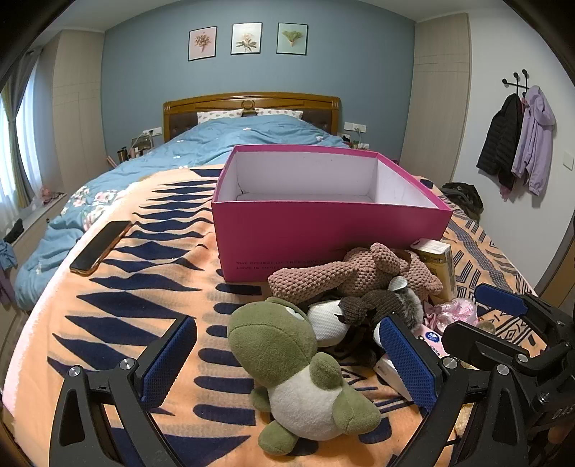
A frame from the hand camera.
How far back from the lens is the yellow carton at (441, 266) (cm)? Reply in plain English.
20.8 centimetres, roughly.
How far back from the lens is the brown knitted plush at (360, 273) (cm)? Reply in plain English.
20.5 centimetres, roughly.
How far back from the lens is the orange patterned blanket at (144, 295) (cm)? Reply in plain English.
22.3 centimetres, roughly.
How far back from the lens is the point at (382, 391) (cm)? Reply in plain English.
16.0 centimetres, roughly.
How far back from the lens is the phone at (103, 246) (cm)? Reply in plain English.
28.7 centimetres, roughly.
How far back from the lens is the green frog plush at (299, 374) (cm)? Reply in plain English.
12.5 centimetres, roughly.
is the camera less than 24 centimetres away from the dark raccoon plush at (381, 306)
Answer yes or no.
yes
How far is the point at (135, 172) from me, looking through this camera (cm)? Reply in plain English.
It's about 95.7 centimetres away.
